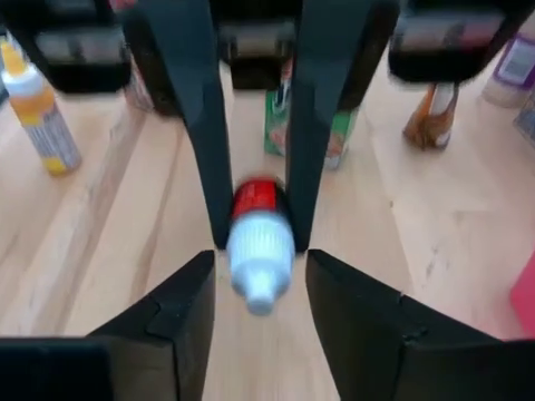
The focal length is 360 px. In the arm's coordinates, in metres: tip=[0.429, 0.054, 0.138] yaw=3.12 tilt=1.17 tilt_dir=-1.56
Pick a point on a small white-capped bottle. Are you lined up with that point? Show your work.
Small white-capped bottle: pixel (261, 241)
Where the gripper would land if lowered vertically: (259, 264)
Gap right in the picture ~ 0.000 m
Gap up in the picture ~ -0.007 m, ignoring height (the point only appears above the landing spot because of the viewpoint)
Picture right, in the arm's axes = (cos(yaw), sin(yaw)) = (cos(3.12), sin(3.12)) = (-1.000, 0.022)
Picture up, in the arm's axes = (-sin(yaw), cos(yaw)) = (-0.022, -1.000)
Move = gap right * picture right + gap up * picture up = 0.000 * (-1.000, 0.022) + (-0.007) * (-0.022, -1.000) = (0.000, 0.007) m
New position = tip + move = (0.429, 0.054) + (0.000, 0.007) = (0.429, 0.061) m
Length of the move = sqrt(0.000**2 + 0.007**2) = 0.007 m
Lined up (within 0.02 m)? 0.007 < 0.02, so yes
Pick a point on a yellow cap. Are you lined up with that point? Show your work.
Yellow cap: pixel (16, 66)
Where the gripper would land if lowered vertically: (259, 264)
Gap right in the picture ~ -0.174 m
Gap up in the picture ~ 0.206 m
Picture right, in the arm's axes = (cos(yaw), sin(yaw)) = (cos(3.12), sin(3.12)) = (-1.000, 0.022)
Picture up, in the arm's axes = (-sin(yaw), cos(yaw)) = (-0.022, -1.000)
Move = gap right * picture right + gap up * picture up = -0.174 * (-1.000, 0.022) + 0.206 * (-0.022, -1.000) = (0.169, -0.210) m
New position = tip + move = (0.429, 0.054) + (0.169, -0.210) = (0.598, -0.156) m
Length of the move = sqrt(0.169**2 + (-0.210)**2) = 0.270 m
Lined up (within 0.02 m)? 0.270 >= 0.02, so no
